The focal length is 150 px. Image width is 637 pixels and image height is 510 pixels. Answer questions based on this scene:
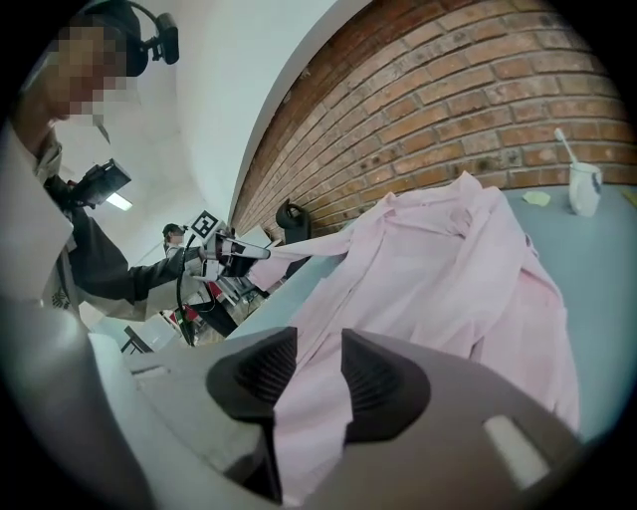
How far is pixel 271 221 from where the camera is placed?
4.855 feet

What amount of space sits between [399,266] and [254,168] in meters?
1.279

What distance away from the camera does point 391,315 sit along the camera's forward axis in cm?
20.6

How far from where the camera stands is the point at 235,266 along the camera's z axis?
0.327 m

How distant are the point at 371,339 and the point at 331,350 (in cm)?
16.5

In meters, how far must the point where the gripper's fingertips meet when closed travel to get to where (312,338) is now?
0.179

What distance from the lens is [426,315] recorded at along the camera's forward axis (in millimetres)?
172

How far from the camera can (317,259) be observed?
55.2 centimetres

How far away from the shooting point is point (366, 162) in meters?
0.525

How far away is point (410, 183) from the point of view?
0.465m

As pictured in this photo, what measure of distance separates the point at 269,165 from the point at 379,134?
783 mm

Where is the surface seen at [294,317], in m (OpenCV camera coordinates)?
(-0.062, 0.144, 0.330)

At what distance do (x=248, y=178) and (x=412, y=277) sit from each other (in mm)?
1501

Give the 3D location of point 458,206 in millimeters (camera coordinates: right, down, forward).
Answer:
(354, -125, 298)

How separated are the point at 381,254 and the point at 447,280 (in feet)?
0.539

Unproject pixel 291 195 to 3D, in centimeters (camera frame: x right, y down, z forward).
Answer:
(-20.5, -40.9, 98.6)

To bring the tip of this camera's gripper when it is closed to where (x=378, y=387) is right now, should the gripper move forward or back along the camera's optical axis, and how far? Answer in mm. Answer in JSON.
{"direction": "back", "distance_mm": 43}

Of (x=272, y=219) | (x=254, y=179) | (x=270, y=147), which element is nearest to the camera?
(x=270, y=147)

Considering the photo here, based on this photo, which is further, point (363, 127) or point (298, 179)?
point (298, 179)

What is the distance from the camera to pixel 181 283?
28.6 centimetres

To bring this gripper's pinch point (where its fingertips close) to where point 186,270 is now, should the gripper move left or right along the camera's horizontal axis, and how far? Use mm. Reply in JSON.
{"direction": "left", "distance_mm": 312}

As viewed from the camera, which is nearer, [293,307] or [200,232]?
[200,232]

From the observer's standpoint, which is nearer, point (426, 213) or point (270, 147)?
point (426, 213)

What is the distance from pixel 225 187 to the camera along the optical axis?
1.378m

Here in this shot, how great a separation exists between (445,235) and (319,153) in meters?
0.629

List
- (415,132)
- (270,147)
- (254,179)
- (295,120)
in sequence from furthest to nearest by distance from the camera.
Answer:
1. (254,179)
2. (270,147)
3. (295,120)
4. (415,132)

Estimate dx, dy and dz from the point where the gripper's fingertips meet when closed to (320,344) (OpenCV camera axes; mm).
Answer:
(7, 100, 129)
